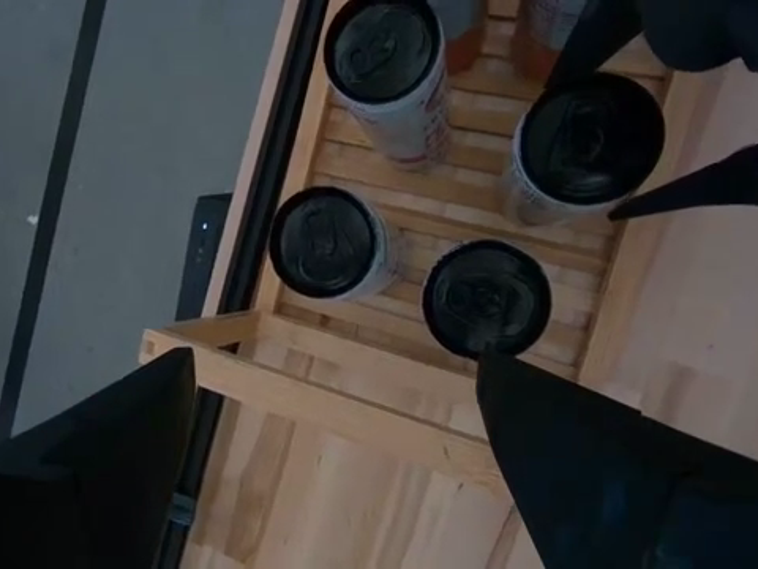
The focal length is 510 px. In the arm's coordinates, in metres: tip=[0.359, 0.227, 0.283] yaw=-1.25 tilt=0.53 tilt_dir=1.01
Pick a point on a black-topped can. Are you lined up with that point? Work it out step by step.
Black-topped can: at (487, 297)
Going straight down, the gripper lands at: (455, 335)
Gap right in the image ≈ 0.026 m
Gap up in the image ≈ 0.022 m
Image right, in the arm's axes = (cos(yaw), sin(yaw)) = (cos(-1.25), sin(-1.25)) = (0.315, -0.949)
Image up, in the arm's axes = (-sin(yaw), cos(yaw)) = (0.949, 0.315)
Move = gap right · image right + gap up · image up = 0.026 · (0.315, -0.949) + 0.022 · (0.949, 0.315) = (0.029, -0.018) m
New position = tip + move = (0.359, 0.227) + (0.029, -0.018) = (0.388, 0.209) m
Distance to move = √(0.029² + (-0.018)²) = 0.034 m
Lined up (within 0.02 m)? 0.034 ≥ 0.02, so no
